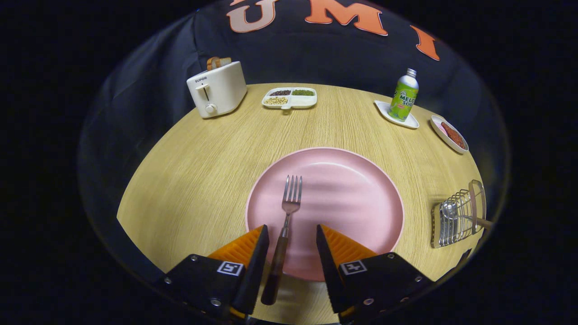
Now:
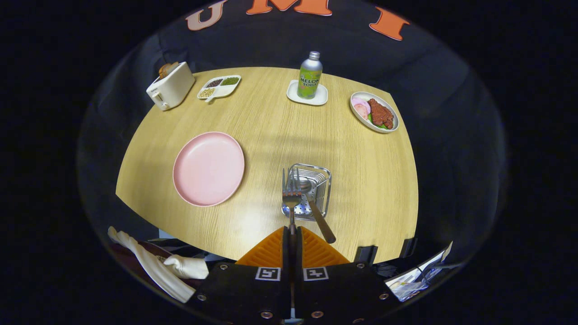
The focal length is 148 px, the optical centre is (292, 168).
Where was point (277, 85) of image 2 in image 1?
[361, 104]
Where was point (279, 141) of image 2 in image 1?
[407, 166]
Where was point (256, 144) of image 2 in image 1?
[386, 168]
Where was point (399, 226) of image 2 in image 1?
out of view
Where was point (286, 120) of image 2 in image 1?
[399, 143]
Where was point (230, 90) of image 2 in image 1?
[311, 101]
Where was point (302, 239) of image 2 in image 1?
on the gripper
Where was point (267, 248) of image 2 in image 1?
on the gripper
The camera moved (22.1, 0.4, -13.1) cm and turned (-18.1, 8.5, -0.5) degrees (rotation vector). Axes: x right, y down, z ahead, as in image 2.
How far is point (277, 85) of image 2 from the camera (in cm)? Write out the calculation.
In image 1: (361, 104)
Lens distortion: too large to triangulate
Depth by eye ≈ 45.0 cm
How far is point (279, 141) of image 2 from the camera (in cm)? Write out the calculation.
In image 1: (407, 166)
Lens distortion: too large to triangulate
Depth by eye ≈ 37.1 cm
